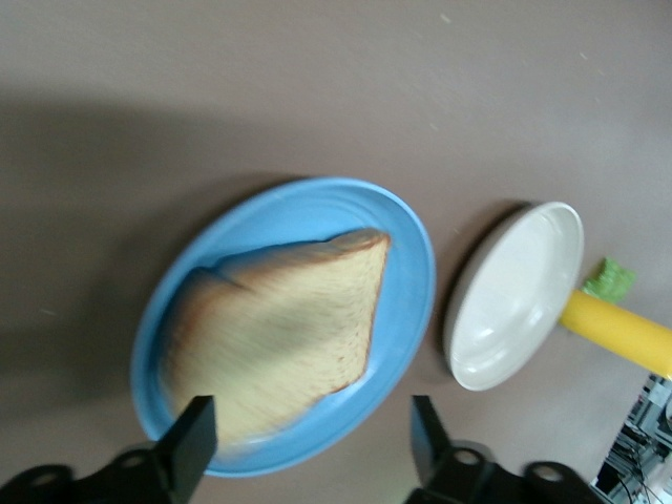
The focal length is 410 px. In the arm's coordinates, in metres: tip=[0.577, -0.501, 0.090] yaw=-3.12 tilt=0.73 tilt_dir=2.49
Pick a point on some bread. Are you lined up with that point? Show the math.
Bread: at (269, 338)
Where the gripper would land if it went straight down: (248, 329)
Offset right in the image: about 0.010 m
Offset up in the image: about -0.009 m
Image right, in the arm's axes = (cos(yaw), sin(yaw)) = (cos(-3.12), sin(-3.12)) = (-1.000, -0.022)
Image up, in the arm's axes = (-sin(yaw), cos(yaw)) = (0.022, -1.000)
Move = offset right * image right + offset up * image up = 0.010 * (-1.000, -0.022) + (-0.009) * (0.022, -1.000) = (-0.010, 0.009) m
Target = tip + move = (0.577, -0.501) + (-0.010, 0.009) = (0.567, -0.492) m
Distance to move = sqrt((-0.010)^2 + 0.009^2) = 0.013 m
Lined up (within 0.02 m)? 0.013 < 0.02, so yes
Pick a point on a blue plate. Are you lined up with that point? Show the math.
Blue plate: at (313, 209)
Where the gripper would land if it went straight down: (248, 329)
Offset right in the image: about 0.056 m
Offset up in the image: about 0.046 m
Image right, in the arm's axes = (cos(yaw), sin(yaw)) = (cos(-3.12), sin(-3.12)) = (-1.000, -0.022)
Image up, in the arm's axes = (-sin(yaw), cos(yaw)) = (0.022, -1.000)
Move = offset right * image right + offset up * image up = 0.056 * (-1.000, -0.022) + 0.046 * (0.022, -1.000) = (-0.055, -0.047) m
Target = tip + move = (0.577, -0.501) + (-0.055, -0.047) = (0.522, -0.548) m
Distance to move = sqrt((-0.055)^2 + (-0.047)^2) = 0.072 m
Lined up (within 0.02 m)? 0.072 >= 0.02, so no
